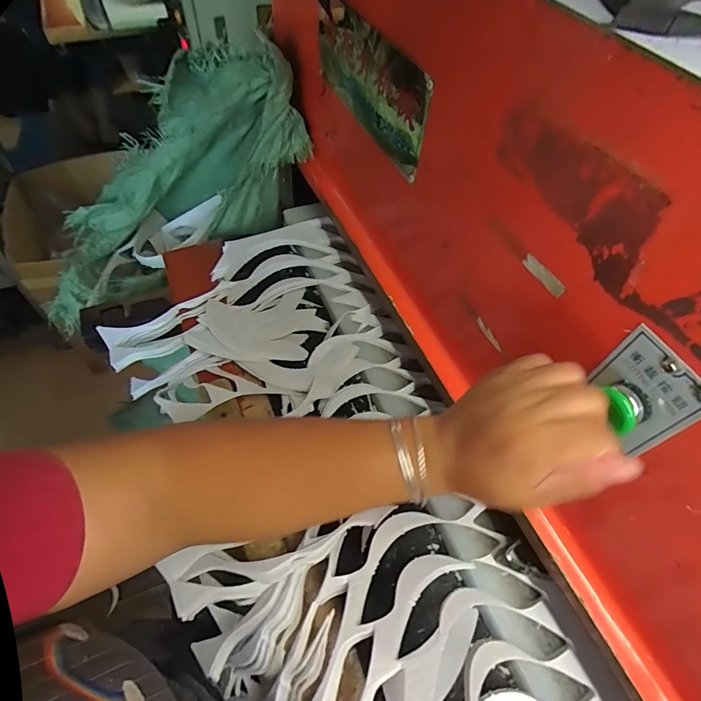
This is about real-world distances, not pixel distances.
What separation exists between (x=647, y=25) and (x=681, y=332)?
17.7 cm

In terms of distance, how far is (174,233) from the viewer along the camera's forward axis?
830mm

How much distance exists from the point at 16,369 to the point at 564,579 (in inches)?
69.71

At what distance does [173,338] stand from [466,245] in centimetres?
47.3

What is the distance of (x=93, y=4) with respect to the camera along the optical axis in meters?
1.22

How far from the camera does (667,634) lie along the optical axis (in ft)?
1.39

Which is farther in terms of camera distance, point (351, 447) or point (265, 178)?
point (265, 178)

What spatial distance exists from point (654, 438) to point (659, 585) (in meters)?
0.28

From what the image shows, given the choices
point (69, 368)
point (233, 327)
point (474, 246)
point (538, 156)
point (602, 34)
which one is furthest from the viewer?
point (69, 368)

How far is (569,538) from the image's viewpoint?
48.7 centimetres

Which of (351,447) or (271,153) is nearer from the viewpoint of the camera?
(351,447)

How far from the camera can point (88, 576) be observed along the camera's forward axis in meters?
0.25

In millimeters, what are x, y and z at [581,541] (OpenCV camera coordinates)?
(266, 219, 480)

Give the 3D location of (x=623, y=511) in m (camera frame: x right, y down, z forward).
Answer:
(0.304, 0.179, 0.464)

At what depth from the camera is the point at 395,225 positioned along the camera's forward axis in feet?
2.28

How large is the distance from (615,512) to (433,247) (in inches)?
17.51

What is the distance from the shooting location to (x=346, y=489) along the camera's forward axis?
28.0 cm

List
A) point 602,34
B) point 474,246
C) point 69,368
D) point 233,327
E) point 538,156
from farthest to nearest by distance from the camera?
point 69,368, point 474,246, point 233,327, point 538,156, point 602,34

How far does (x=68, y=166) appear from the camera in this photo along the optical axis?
127.4cm

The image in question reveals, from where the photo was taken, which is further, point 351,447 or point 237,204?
point 237,204

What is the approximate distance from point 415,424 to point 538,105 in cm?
23.2

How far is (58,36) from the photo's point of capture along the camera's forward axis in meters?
0.97

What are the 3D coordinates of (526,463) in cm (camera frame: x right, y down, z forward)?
(10.0, 6.5, 23.9)
